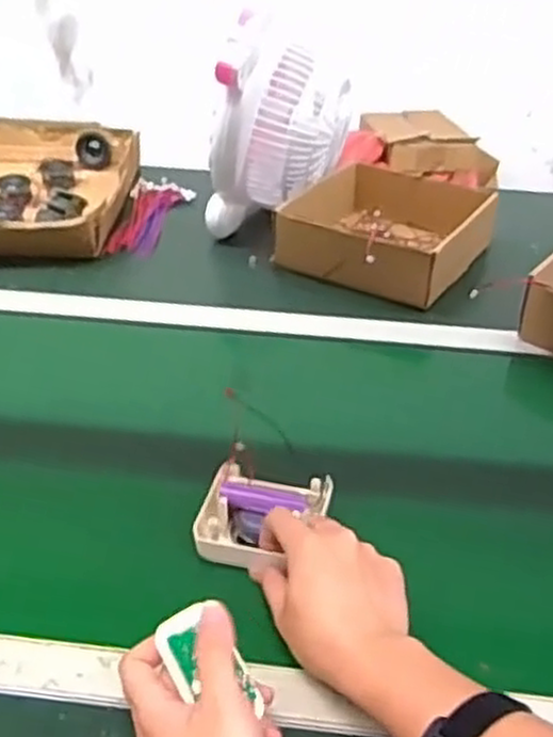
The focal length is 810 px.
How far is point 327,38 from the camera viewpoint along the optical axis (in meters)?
2.358

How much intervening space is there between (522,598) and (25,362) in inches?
33.70

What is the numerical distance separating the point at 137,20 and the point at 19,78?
1.238 feet

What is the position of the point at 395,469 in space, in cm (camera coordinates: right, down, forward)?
(11.3, 9.6, 76.0)

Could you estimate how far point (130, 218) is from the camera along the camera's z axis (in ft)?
3.483

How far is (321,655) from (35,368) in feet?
2.964

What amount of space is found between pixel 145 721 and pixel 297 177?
2.303 feet

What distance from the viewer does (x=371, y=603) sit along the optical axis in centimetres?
49.2

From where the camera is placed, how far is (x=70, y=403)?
1262 mm

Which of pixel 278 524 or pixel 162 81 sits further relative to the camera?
pixel 162 81

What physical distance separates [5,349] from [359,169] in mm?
616

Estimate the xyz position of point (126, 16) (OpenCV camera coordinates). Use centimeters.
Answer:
(-43.0, -100.7, 242.7)

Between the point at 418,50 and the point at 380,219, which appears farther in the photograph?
the point at 418,50

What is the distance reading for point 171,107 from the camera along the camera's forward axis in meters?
2.431

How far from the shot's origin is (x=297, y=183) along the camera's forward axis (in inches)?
38.94

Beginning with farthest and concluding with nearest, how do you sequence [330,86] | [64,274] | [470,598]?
[330,86] > [64,274] > [470,598]

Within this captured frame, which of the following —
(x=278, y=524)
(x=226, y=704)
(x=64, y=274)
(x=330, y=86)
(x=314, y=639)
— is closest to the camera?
(x=226, y=704)

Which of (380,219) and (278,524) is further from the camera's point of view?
(380,219)

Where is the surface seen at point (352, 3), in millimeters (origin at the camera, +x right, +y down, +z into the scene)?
(214, -1017, 2345)

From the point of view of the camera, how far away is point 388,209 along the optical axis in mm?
1090

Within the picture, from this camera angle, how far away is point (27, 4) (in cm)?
240.3

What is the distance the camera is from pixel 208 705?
1.343ft

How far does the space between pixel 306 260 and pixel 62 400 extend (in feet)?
1.760
